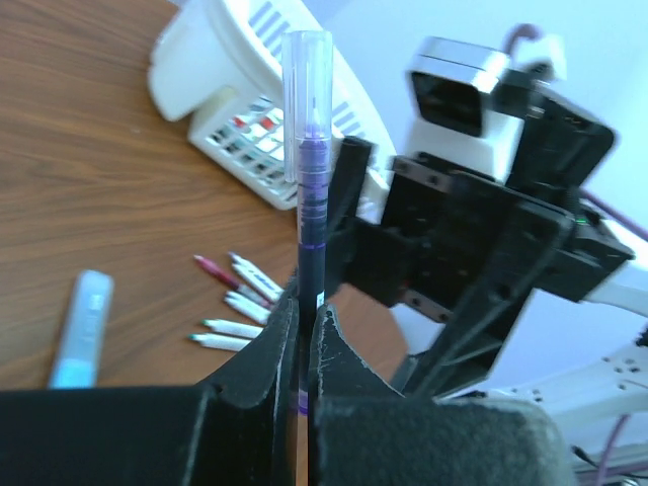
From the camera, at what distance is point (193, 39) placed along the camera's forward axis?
414 millimetres

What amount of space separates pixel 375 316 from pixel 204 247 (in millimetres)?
394

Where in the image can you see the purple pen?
(311, 232)

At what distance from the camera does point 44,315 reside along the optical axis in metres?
0.269

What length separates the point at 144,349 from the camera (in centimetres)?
31.9

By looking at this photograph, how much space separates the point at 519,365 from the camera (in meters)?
0.780

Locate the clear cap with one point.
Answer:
(308,71)

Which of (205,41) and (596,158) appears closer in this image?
(596,158)

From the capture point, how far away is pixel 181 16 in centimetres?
44.7

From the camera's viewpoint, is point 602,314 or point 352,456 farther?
point 602,314

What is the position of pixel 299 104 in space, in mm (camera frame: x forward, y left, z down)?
(114, 9, -41)

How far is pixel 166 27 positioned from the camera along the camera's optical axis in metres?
0.572

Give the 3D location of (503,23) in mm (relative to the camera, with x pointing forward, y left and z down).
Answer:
(718, -318, -409)

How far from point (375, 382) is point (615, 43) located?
32.24 inches

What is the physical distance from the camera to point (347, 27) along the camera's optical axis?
843mm

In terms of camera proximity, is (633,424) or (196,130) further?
(633,424)

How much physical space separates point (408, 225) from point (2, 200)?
287 millimetres

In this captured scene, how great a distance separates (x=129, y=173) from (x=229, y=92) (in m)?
0.138

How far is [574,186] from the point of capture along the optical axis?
258 mm
